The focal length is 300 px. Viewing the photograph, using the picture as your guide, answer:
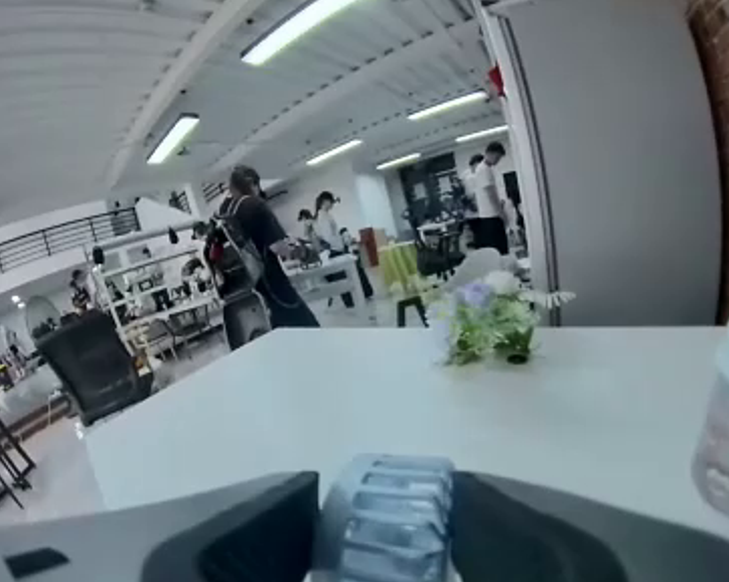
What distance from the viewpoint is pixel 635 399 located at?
25.5 cm

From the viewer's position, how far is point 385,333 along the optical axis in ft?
2.241

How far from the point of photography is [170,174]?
4.447 m

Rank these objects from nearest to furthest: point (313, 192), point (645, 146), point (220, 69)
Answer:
point (645, 146)
point (220, 69)
point (313, 192)

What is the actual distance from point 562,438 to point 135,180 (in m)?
5.673

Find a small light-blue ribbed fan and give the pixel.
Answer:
(385, 556)

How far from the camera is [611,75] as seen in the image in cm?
56.1

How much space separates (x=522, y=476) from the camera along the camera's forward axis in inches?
8.84

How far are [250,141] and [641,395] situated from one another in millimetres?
5297

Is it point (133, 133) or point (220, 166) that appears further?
point (220, 166)

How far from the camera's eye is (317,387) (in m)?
0.504

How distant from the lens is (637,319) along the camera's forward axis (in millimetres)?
693

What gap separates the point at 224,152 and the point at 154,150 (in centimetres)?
157.7

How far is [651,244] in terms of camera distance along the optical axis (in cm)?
62.7

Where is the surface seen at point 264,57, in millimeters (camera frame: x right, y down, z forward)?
(-802, -1844, 2085)

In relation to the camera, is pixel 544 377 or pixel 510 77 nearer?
pixel 544 377

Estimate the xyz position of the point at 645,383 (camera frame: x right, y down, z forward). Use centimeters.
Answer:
(33.9, 10.6, 27.2)

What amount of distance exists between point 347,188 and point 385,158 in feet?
3.019
